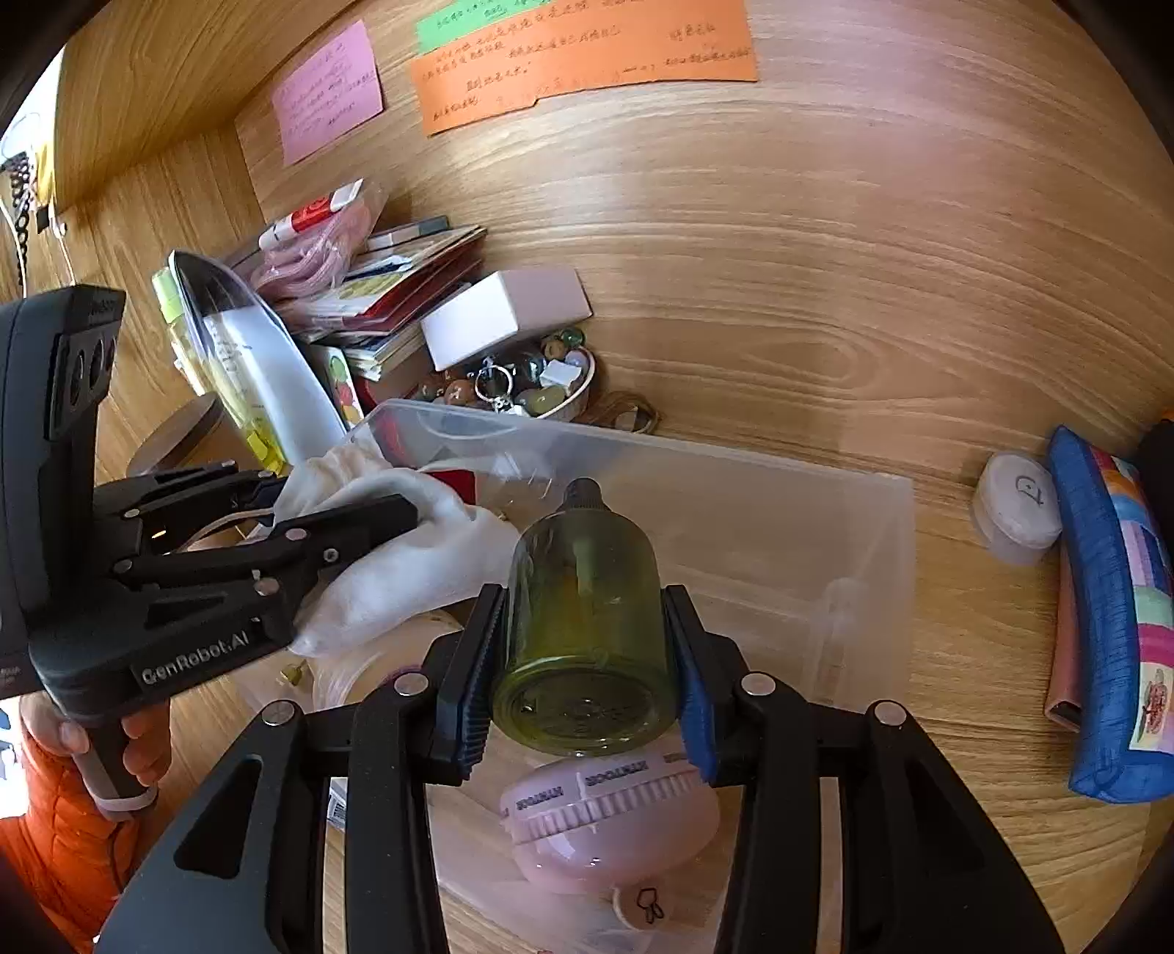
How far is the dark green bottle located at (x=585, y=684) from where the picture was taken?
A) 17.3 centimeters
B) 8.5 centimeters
B
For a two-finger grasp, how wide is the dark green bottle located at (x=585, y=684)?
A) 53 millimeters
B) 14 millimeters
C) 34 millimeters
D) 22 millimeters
C
